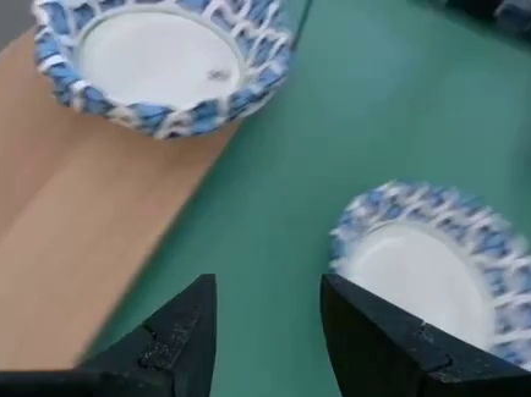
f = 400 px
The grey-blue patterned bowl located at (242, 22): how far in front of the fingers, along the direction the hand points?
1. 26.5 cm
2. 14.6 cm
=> 1
